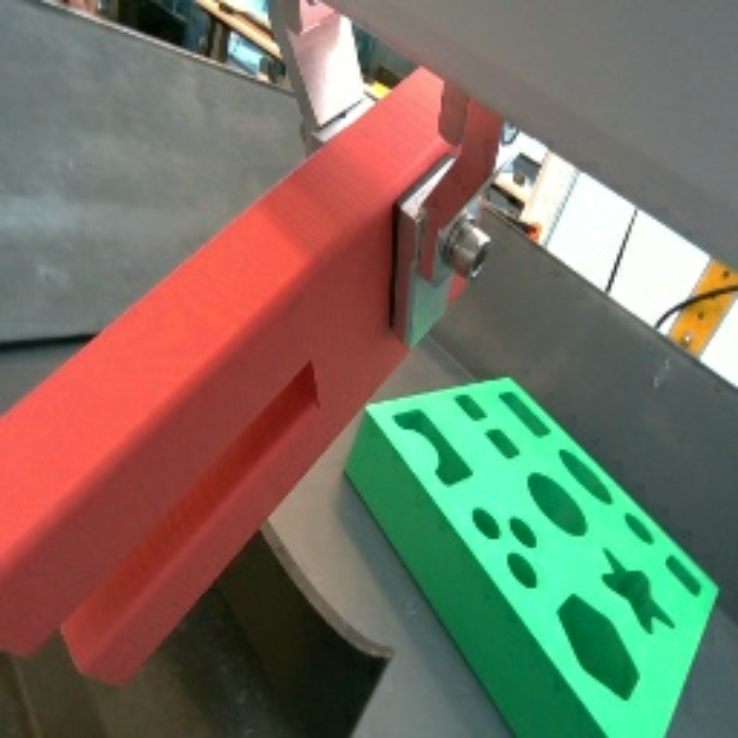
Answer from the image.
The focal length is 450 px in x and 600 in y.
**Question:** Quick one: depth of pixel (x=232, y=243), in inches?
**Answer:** approx. 4.2 inches

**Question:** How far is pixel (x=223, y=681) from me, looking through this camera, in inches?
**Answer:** approx. 8.5 inches

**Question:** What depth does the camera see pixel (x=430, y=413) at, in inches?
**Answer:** approx. 14.9 inches

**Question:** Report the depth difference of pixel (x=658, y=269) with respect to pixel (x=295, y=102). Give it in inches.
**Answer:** approx. 26.0 inches

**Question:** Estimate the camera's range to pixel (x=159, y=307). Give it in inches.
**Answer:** approx. 3.9 inches

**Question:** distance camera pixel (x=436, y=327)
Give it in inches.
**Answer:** approx. 24.3 inches

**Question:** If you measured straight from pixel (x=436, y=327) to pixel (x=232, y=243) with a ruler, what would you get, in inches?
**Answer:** approx. 20.9 inches

